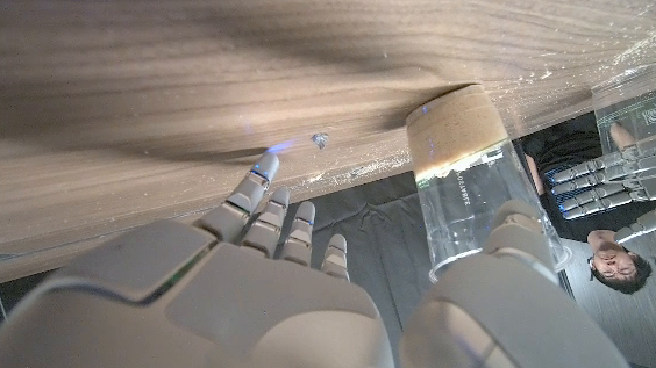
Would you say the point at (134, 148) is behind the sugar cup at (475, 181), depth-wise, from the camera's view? no
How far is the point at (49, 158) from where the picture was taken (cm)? about 10.9 cm
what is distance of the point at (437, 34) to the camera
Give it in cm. about 11.0 cm
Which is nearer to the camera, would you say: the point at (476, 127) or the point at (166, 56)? the point at (166, 56)
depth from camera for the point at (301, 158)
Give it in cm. about 24.1 cm
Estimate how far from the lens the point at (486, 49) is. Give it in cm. about 13.8 cm
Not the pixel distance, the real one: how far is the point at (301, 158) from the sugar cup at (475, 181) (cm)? about 14.1 cm
